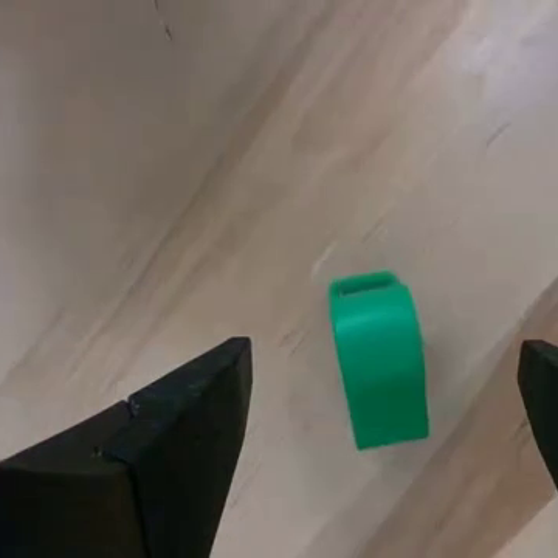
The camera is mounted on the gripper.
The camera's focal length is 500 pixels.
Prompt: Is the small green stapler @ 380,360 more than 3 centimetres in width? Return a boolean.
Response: false

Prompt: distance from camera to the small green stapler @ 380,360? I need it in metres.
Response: 0.103

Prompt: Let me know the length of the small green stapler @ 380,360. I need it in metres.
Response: 0.039

